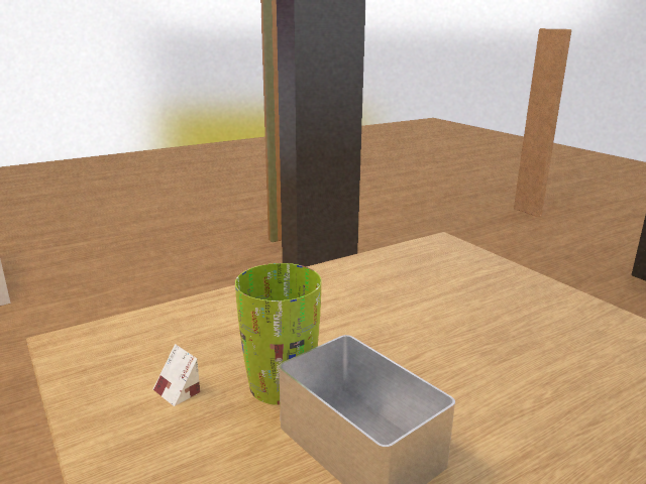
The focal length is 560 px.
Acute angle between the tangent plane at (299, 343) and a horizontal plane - 86°
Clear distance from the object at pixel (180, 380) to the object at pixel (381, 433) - 0.11m
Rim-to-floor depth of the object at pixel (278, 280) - 0.13m
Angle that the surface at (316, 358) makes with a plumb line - 0°
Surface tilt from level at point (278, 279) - 88°
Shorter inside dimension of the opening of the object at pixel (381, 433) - 0.09m
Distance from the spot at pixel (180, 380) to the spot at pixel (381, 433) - 0.23m
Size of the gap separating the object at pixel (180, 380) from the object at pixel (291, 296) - 0.05m
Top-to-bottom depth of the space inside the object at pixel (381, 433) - 0.07m
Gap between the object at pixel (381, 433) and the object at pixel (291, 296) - 0.01m
